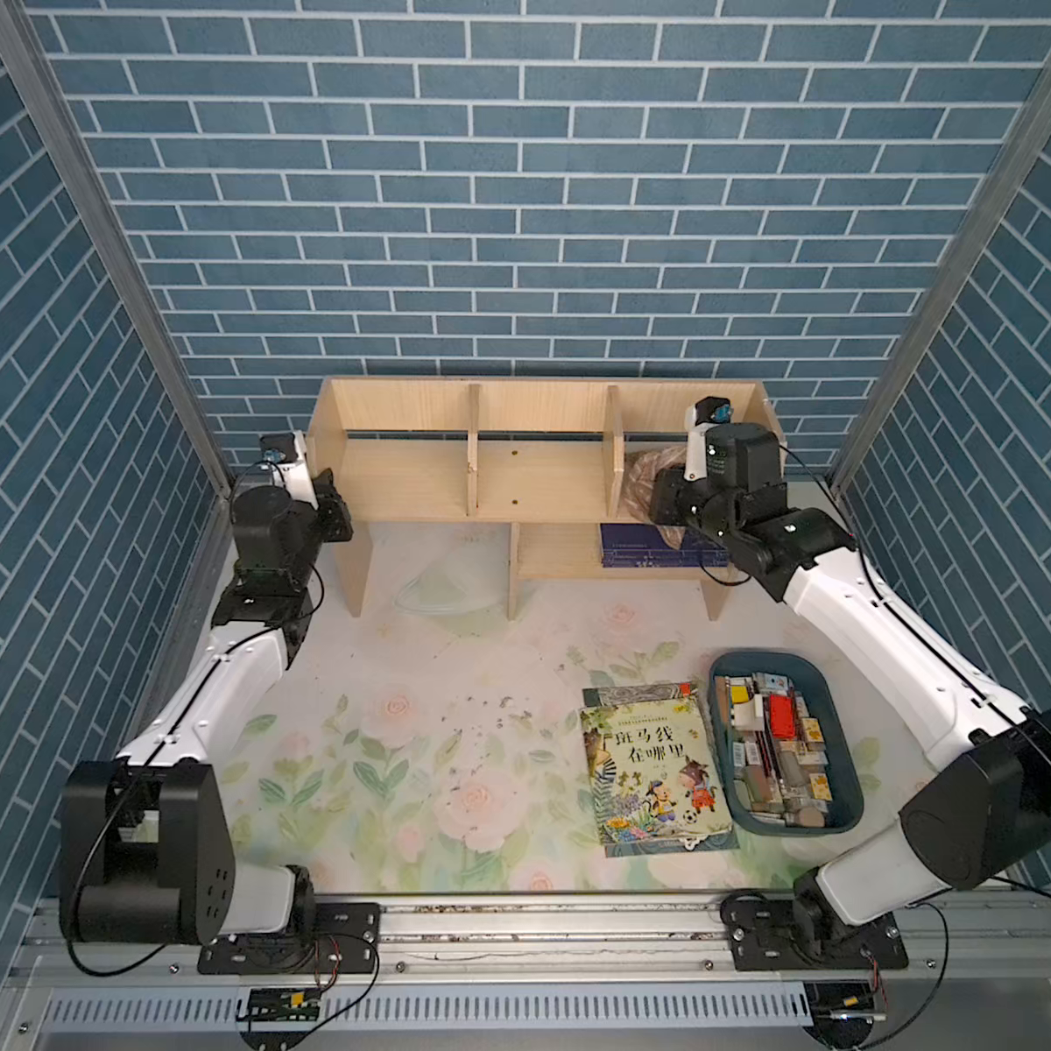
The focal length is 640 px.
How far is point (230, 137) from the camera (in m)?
0.815
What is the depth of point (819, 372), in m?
1.090
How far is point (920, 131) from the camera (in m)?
0.817
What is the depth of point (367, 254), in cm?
93.4
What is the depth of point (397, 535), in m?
1.142
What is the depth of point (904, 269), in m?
0.951
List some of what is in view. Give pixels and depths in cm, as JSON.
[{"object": "children's picture book", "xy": [658, 783], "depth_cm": 86.0}, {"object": "teal tray of items", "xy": [789, 764], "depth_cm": 86.1}, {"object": "aluminium base rail", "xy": [1033, 927], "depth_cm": 77.4}]
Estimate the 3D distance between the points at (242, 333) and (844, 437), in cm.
107.5
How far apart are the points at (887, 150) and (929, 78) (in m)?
0.079
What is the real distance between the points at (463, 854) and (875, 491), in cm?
93.7
